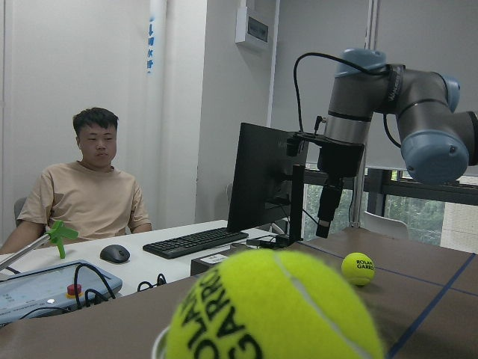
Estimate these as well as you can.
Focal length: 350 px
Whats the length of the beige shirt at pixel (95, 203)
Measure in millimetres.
534 millimetres
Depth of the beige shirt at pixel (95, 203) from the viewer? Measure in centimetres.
158.7 centimetres
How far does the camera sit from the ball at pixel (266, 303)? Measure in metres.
0.092 metres
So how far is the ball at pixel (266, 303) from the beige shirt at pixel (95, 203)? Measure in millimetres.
1638 millimetres
